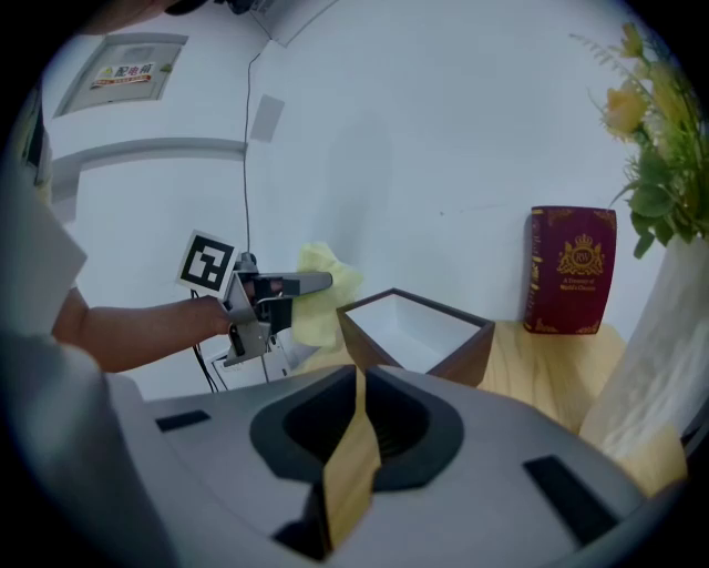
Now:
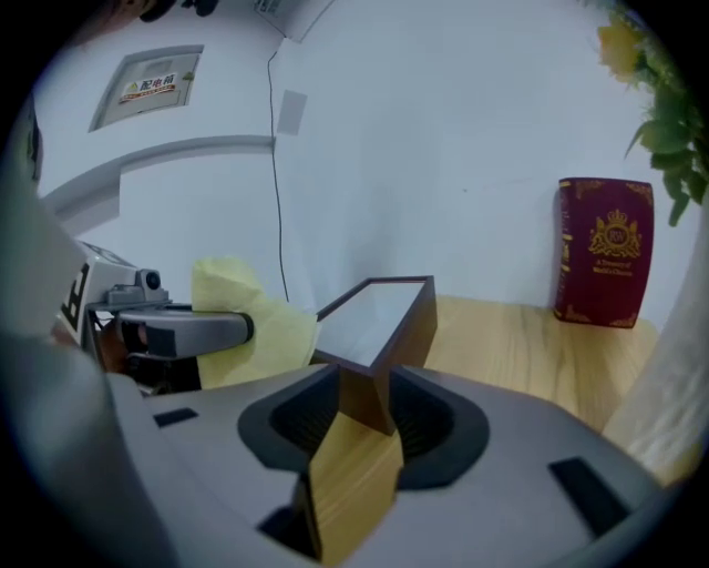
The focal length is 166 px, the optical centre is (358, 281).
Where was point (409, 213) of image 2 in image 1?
[385, 231]
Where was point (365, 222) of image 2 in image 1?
[339, 238]
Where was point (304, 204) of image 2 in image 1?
[273, 215]
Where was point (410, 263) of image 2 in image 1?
[386, 280]
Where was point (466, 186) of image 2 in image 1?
[443, 208]
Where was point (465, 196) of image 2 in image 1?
[441, 218]
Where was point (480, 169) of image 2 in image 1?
[456, 192]
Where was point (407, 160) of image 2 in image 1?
[385, 178]
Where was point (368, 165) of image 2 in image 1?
[344, 181]
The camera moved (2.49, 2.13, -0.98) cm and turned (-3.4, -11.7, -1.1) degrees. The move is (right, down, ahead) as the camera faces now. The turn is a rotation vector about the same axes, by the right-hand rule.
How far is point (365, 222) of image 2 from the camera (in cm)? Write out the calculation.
Same point in image 1: (339, 238)
Lens distortion: small
Without the rotation = (339, 238) rotated by (3.4, 11.7, 1.1) degrees = (374, 227)
Shift in x = 374 - 365 = 9 px, too small to triangulate
Estimated depth ~ 49.8 cm
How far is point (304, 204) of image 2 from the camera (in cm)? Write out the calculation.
Same point in image 1: (273, 215)
Lens distortion: too large to triangulate
Estimated depth ~ 71.1 cm
